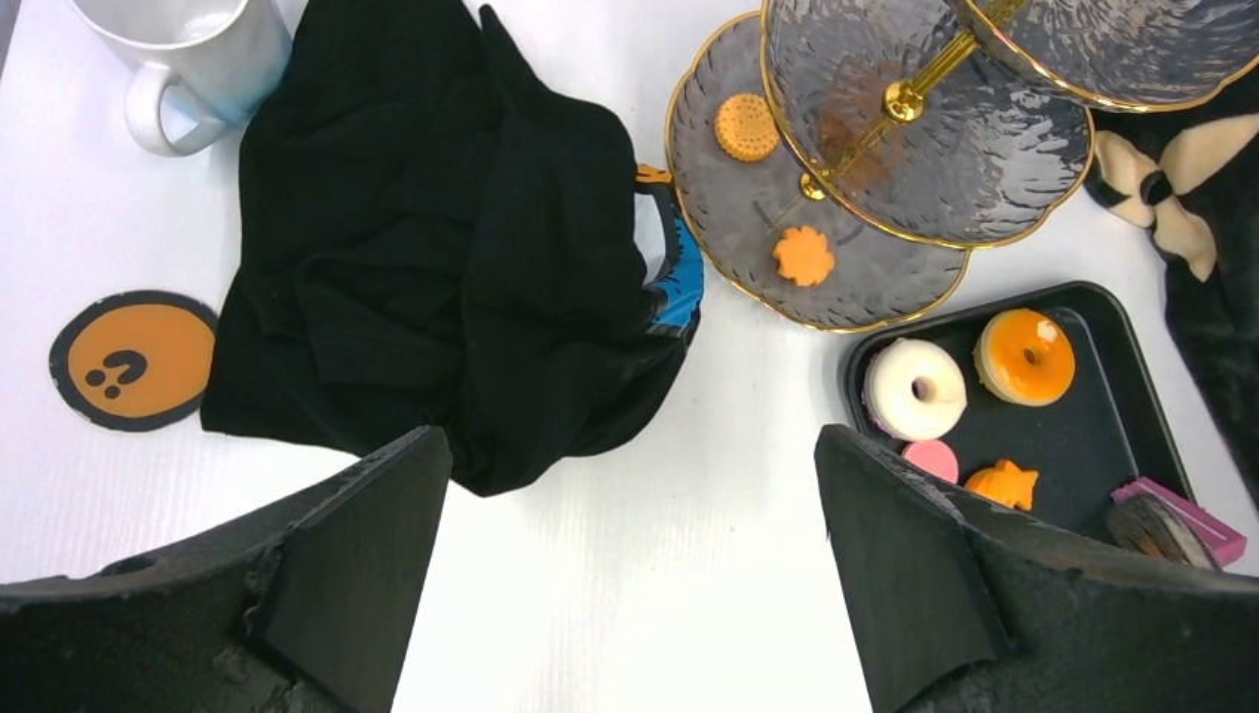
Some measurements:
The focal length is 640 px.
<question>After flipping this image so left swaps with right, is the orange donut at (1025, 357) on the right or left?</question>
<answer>Left</answer>
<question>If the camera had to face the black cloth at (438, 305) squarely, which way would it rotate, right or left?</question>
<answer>Left</answer>
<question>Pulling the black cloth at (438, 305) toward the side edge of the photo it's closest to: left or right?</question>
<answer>Left</answer>
